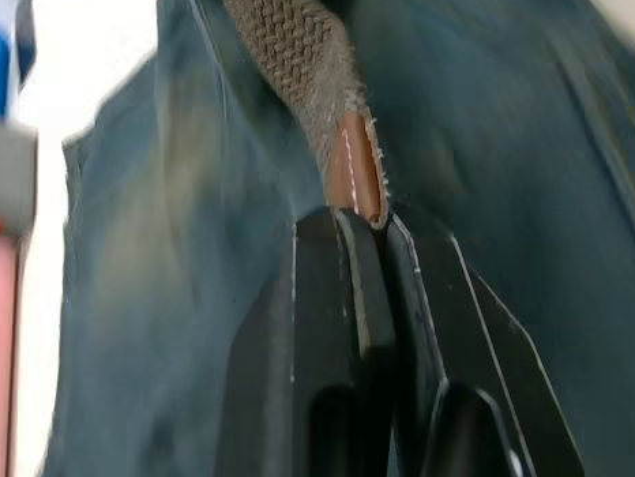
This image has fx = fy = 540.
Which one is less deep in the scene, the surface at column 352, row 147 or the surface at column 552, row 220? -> The surface at column 352, row 147.
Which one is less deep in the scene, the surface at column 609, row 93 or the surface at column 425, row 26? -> The surface at column 609, row 93.
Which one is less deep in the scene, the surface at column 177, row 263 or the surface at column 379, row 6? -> The surface at column 379, row 6.
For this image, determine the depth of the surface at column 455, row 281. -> About 68 millimetres.
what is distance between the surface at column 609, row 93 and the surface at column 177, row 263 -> About 198 millimetres.
